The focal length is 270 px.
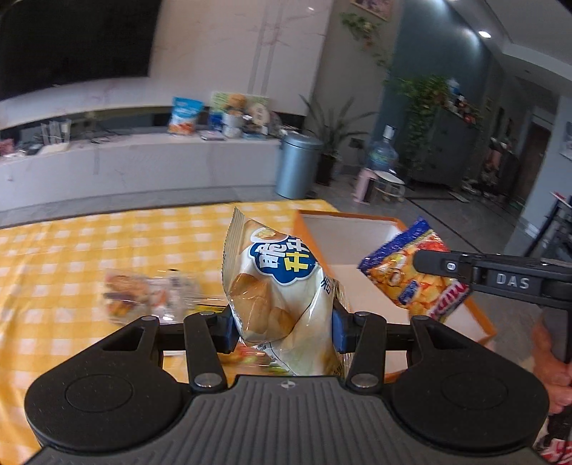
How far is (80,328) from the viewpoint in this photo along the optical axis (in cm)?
26.2

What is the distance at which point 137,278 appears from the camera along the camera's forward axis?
30.0 centimetres

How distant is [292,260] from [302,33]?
6.479 feet

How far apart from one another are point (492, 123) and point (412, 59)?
241.7cm

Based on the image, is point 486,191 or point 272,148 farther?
point 486,191

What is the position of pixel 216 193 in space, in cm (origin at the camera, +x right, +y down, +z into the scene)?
(-43.4, -27.8, 156.1)

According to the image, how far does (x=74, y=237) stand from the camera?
40.0 cm

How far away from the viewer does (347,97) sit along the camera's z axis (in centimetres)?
192.1

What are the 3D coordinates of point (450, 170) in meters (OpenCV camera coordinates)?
(1.936, -0.820, 2.684)

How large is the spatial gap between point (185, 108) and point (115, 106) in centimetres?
45.3

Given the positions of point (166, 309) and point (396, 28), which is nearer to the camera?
point (166, 309)

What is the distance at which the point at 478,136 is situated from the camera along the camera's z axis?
2.631 meters

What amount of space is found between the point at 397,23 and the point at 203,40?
1.686 metres

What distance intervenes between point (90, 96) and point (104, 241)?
1366 mm

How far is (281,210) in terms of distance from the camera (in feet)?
2.124

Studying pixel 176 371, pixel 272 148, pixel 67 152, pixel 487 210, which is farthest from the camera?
pixel 487 210

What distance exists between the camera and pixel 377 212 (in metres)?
1.821

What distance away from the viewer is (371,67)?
1.831m

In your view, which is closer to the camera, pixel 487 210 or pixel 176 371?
pixel 176 371

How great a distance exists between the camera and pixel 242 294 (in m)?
0.112

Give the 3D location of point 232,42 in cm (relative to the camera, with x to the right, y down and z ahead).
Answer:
(-35.0, -123.6, 131.8)

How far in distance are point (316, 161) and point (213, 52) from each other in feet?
3.205

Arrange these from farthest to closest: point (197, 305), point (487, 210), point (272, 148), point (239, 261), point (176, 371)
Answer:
1. point (487, 210)
2. point (272, 148)
3. point (197, 305)
4. point (176, 371)
5. point (239, 261)
